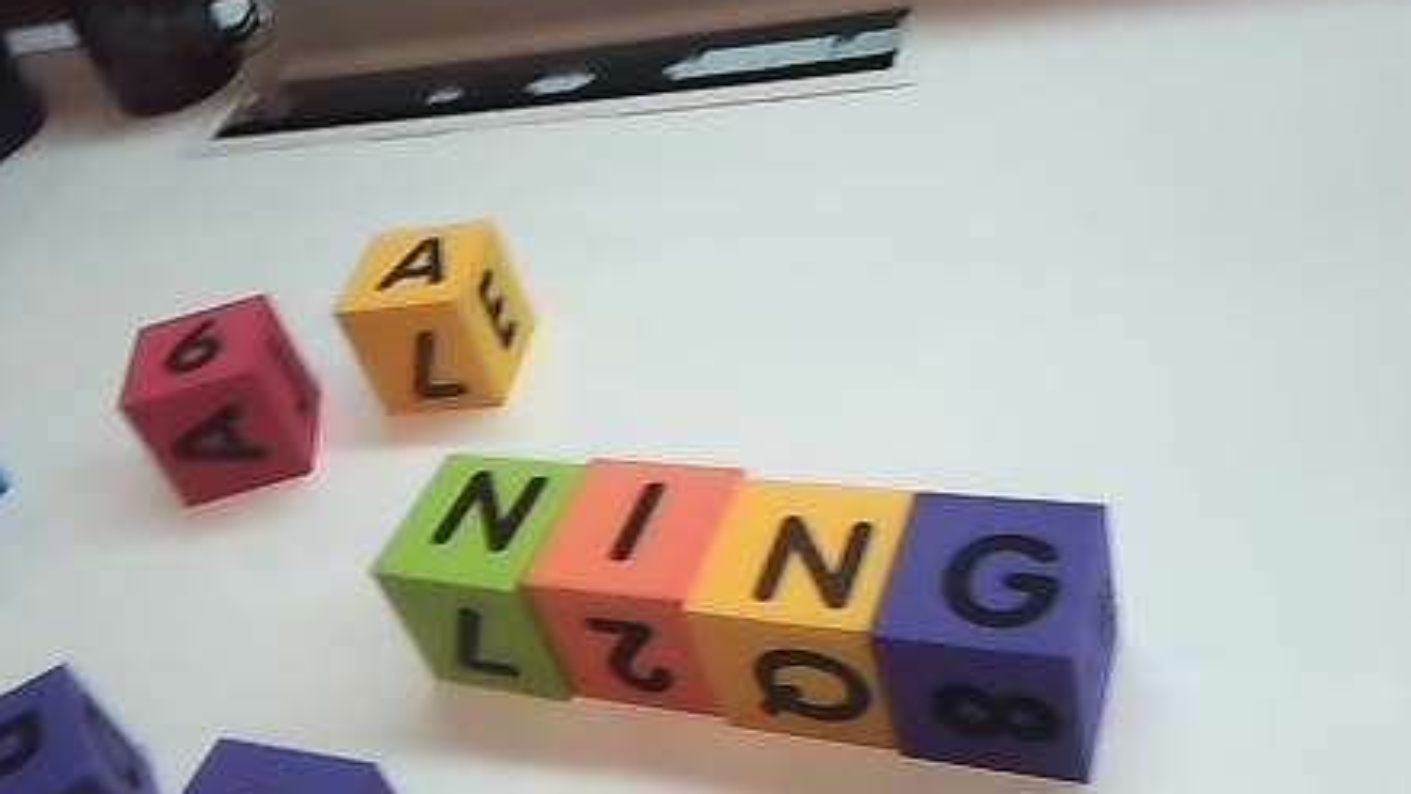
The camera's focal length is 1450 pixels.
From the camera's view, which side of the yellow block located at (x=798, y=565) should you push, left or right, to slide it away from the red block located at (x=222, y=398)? Left.
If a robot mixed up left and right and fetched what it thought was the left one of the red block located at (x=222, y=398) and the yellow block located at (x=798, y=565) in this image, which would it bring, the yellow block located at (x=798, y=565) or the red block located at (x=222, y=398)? The yellow block.
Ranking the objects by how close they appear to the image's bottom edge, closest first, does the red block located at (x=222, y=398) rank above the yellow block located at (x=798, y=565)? No.
